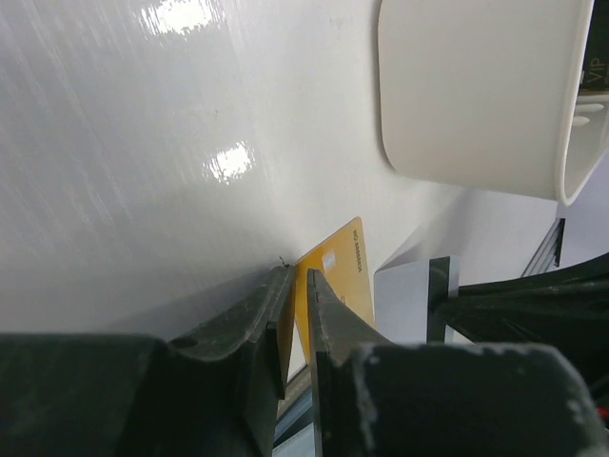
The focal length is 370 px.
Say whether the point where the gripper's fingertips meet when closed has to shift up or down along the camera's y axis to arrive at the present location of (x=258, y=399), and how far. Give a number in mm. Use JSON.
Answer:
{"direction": "down", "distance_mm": 21}

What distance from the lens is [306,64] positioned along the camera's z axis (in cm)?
13.7

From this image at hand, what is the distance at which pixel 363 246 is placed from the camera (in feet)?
0.628

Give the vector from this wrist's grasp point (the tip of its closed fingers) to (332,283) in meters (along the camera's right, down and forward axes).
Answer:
(0.016, 0.008, 0.030)

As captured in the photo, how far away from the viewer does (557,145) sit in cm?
12.5

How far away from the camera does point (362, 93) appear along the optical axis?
0.539 feet

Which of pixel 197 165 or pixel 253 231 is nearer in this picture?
pixel 197 165

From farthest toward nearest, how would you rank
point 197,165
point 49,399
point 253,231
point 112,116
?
point 253,231
point 197,165
point 112,116
point 49,399

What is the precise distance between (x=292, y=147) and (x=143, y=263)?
68mm

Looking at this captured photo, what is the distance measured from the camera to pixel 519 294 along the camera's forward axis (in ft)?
0.676

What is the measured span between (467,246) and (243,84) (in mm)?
247

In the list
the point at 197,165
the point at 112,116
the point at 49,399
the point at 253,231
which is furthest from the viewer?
the point at 253,231

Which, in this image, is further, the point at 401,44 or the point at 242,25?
the point at 401,44

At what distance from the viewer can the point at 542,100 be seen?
12.2 centimetres

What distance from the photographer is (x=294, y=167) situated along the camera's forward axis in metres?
0.145

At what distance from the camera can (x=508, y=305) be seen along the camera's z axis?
0.204m

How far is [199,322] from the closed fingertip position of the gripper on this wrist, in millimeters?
42

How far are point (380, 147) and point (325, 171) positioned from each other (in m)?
0.041

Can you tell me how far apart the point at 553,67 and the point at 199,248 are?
12.7 centimetres

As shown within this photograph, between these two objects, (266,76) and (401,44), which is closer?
(266,76)

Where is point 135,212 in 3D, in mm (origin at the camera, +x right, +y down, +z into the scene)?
(-49, -5, 104)

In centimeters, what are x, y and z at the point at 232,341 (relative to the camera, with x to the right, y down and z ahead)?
(-1.5, 2.2, 7.6)

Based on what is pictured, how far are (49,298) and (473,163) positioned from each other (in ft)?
0.496

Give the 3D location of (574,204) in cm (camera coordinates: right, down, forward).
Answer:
(42.4, -4.5, 58.7)

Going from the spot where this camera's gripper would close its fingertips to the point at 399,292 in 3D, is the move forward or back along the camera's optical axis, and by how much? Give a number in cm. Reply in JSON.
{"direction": "forward", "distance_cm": 7.4}

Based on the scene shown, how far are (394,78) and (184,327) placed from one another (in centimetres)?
13.0

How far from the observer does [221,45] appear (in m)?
0.112
